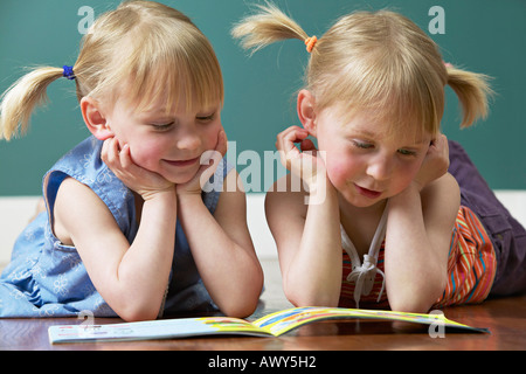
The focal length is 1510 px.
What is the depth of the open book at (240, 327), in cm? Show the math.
Endpoints: (49, 327), (450, 319)
True span ~ 34.3 cm
Span in pixels = sqrt((450 - 49)**2 + (327 - 319)**2) = 401 px
Distance = focal length * true span / span in pixels = 1510 * 34.3 / 401 = 129.2 cm
